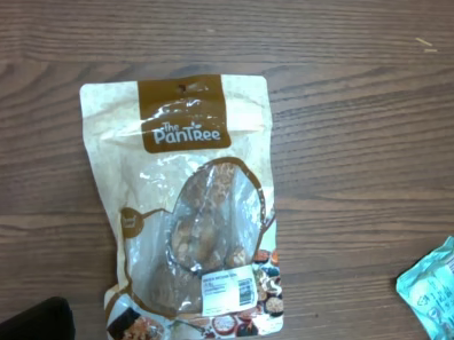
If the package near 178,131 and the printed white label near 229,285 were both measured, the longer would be the package.
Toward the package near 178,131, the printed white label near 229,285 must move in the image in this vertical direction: up.
